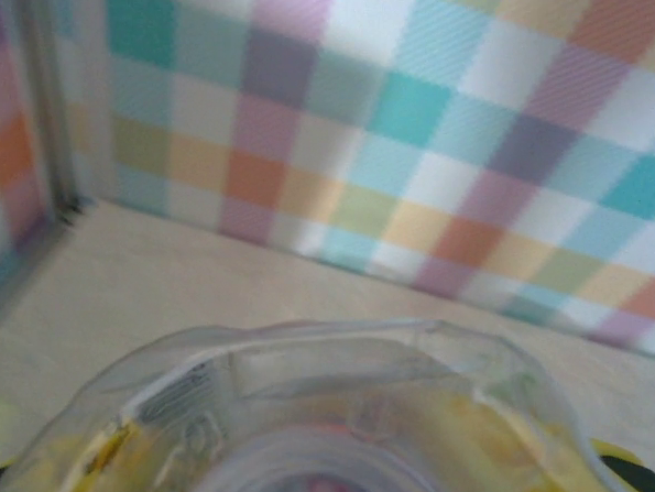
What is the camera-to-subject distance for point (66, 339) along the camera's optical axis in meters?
0.523

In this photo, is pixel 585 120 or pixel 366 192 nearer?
pixel 585 120

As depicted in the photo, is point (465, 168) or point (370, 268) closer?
point (465, 168)

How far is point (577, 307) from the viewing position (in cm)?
76.8

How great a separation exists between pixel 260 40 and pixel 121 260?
14.54 inches

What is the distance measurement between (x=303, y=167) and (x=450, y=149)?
0.207m

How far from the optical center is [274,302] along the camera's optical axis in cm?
65.8

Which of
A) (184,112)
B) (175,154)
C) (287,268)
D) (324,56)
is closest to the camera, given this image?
(324,56)

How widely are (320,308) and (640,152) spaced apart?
0.481 m

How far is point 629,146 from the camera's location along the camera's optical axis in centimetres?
56.6

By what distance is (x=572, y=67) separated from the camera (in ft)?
1.665

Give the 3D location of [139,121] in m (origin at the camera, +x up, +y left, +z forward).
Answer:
(0.178, 0.269, 0.608)

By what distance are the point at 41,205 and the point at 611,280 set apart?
92.9cm

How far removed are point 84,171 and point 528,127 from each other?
0.657 m

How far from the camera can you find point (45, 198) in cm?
66.5

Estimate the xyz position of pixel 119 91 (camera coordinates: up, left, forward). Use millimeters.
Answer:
(211, 285, 580)

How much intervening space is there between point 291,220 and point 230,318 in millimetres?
186

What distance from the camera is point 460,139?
58.0cm

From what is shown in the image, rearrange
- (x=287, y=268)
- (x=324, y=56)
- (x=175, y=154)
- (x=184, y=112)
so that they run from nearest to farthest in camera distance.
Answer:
(x=324, y=56) → (x=184, y=112) → (x=175, y=154) → (x=287, y=268)

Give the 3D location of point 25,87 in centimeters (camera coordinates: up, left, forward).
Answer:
(20.7, 39.3, 54.7)

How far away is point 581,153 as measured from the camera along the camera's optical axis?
57.8 cm

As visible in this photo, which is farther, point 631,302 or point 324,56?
point 631,302

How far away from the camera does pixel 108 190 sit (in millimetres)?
694
